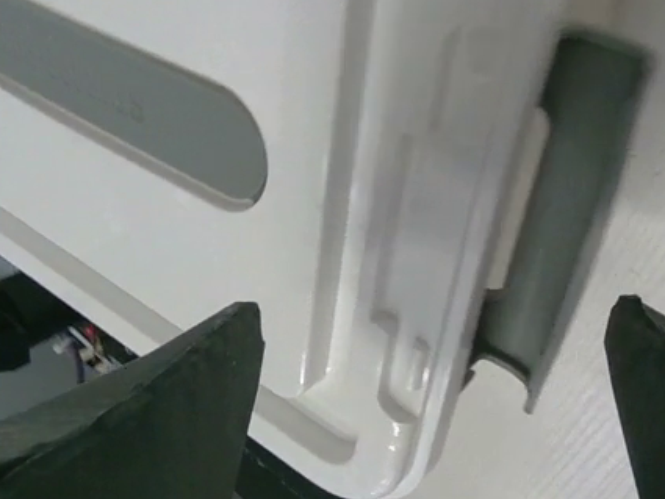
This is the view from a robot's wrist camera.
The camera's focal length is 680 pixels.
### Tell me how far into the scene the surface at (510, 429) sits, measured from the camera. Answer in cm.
It's about 37 cm away.

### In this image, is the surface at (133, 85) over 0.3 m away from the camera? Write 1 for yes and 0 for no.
0

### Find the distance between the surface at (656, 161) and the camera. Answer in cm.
Somewhere near 26 cm.

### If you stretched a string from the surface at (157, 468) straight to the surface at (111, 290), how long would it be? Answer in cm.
roughly 16 cm

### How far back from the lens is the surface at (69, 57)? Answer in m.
0.22 m, roughly.

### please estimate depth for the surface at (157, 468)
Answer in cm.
I'd say 10 cm.

